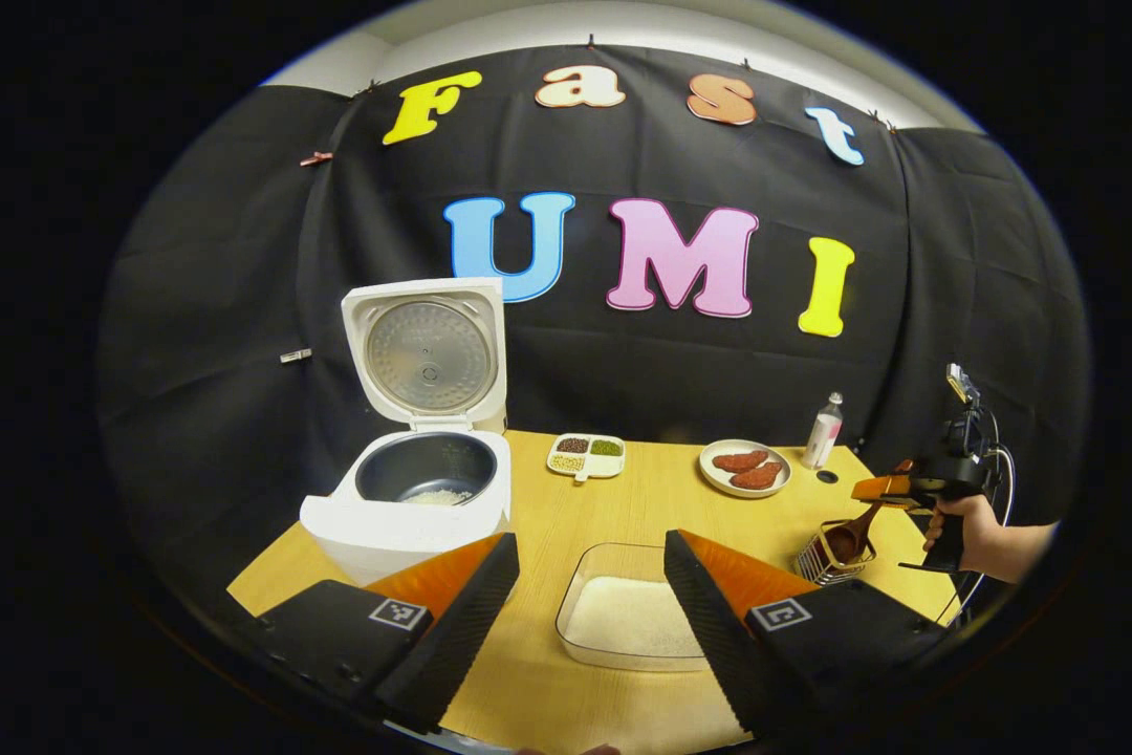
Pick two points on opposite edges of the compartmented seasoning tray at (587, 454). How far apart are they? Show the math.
Actual span ≈ 16.3 cm
Opposite edges: (548, 454), (624, 461)
Span in the image = √((624 - 548)² + (461 - 454)²) = 76 px
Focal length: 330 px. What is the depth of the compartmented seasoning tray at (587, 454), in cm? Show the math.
Depth = focal length · actual span / span in the image = 330 · 16.3 / 76 = 70.8 cm
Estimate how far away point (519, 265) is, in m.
0.75
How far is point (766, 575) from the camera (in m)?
0.09
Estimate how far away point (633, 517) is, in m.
0.52
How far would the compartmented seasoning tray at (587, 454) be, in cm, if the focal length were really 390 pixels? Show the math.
Depth = focal length · actual span / span in the image = 390 · 16.3 / 76 = 83.6 cm
